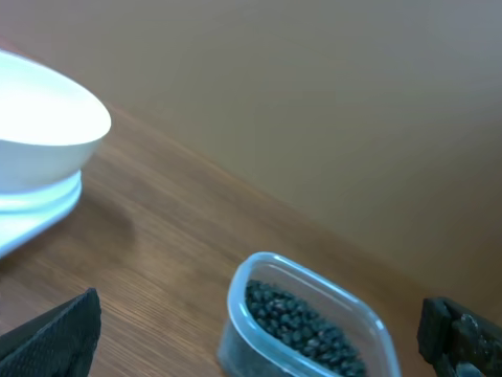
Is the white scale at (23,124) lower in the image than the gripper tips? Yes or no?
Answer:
No.
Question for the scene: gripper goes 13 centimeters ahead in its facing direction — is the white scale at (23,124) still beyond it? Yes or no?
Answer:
Yes.
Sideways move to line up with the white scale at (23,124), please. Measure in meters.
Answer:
0.254 meters to the left.
